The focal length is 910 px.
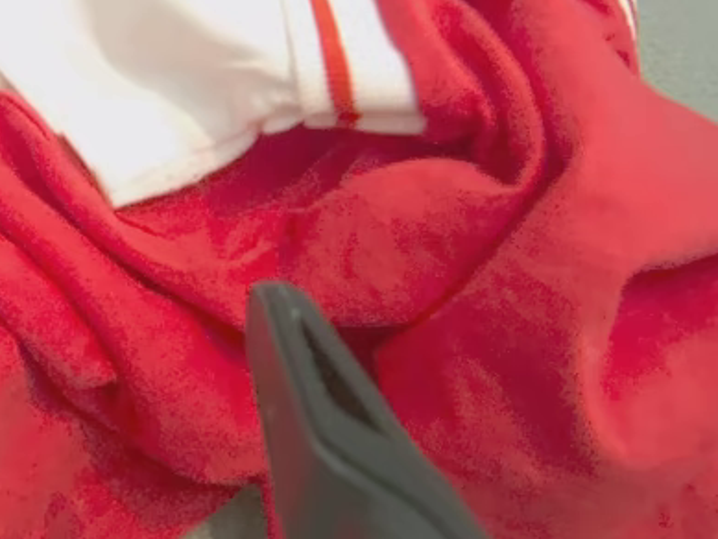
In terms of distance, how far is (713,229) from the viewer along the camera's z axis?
0.504 feet

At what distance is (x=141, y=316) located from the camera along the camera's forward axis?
0.143 meters

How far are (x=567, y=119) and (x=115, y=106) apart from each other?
2.80 inches

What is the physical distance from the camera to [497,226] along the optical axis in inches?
5.88

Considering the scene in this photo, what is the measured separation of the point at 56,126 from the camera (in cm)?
15.0

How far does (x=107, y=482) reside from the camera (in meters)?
0.154

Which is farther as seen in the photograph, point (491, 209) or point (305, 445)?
point (491, 209)

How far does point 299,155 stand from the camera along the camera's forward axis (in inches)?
6.54

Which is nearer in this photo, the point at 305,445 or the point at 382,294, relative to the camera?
the point at 305,445

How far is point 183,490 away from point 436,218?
0.065 meters

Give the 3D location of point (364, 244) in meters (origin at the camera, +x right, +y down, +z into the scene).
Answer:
(0.001, -0.004, 0.153)

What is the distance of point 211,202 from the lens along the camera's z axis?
16.3 centimetres

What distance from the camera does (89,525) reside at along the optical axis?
150 mm

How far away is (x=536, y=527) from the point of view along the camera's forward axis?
150 millimetres

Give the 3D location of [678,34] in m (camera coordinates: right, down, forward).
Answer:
(0.142, -0.110, 0.489)

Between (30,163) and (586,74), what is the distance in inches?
3.51

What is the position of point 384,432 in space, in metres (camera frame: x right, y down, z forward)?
(0.002, 0.015, 0.088)

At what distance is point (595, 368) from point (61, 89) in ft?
0.307
